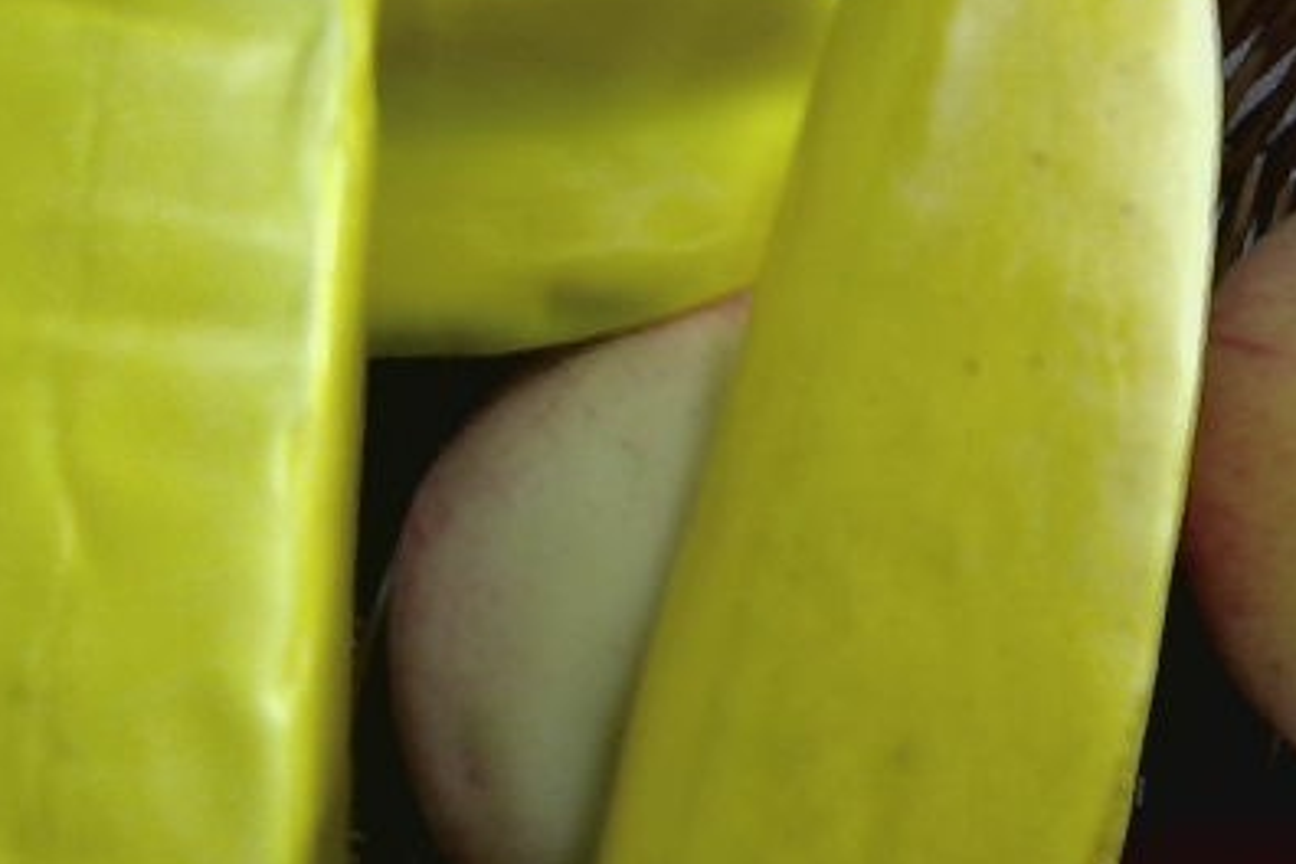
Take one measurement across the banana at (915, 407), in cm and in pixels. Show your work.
Actual size ~ 3.0 cm
Endpoints: (737, 366), (1183, 470)
Size in the image = sqrt((1183 - 737)**2 + (470 - 366)**2) = 458 px
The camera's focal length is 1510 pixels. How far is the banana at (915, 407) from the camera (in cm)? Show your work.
Depth = focal length * actual size / size in the image = 1510 * 3.0 / 458 = 9.9 cm
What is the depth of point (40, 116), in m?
0.110
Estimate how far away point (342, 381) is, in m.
0.114
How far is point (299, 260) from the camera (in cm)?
11.1
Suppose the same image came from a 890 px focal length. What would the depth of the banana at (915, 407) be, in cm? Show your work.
Depth = focal length * actual size / size in the image = 890 * 3.0 / 458 = 5.8 cm
